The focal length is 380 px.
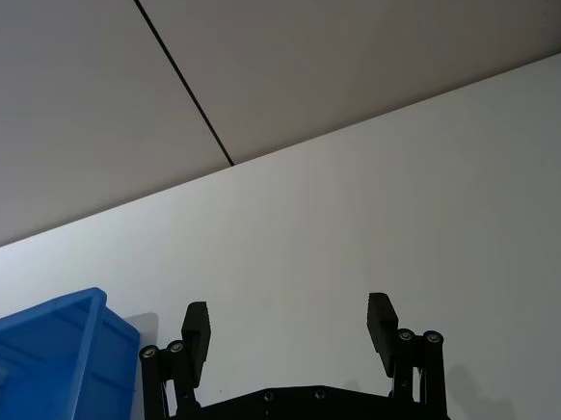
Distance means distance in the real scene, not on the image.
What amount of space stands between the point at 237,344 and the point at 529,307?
230mm

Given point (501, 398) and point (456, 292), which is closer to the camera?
point (501, 398)

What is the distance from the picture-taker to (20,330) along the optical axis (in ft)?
1.153

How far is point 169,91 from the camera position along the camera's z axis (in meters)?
0.437

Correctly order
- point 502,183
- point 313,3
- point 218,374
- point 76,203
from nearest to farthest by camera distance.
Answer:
point 218,374 → point 502,183 → point 313,3 → point 76,203

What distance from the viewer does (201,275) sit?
0.402 metres

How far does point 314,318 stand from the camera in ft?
1.061

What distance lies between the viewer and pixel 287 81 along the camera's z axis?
1.448ft

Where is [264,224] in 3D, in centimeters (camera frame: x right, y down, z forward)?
(-1.7, 1.6, 41.8)

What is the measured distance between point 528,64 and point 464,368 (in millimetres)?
376

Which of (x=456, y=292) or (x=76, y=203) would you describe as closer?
(x=456, y=292)

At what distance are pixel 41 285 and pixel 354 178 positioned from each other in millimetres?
418

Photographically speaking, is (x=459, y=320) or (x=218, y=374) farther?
(x=218, y=374)

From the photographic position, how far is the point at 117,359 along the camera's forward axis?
32.9cm

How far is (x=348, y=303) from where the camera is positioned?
321mm

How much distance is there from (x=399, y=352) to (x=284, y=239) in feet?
0.842

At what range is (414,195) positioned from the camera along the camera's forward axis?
372 mm

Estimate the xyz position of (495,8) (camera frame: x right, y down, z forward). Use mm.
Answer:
(226, -212, 399)

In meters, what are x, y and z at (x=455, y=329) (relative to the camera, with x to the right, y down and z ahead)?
(0.128, 0.088, 0.277)

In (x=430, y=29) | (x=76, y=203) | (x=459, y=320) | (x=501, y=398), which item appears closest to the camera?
(x=501, y=398)

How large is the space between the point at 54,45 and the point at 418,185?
40.1 centimetres

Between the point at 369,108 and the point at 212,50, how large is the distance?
20.2cm

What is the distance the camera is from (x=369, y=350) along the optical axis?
290 mm
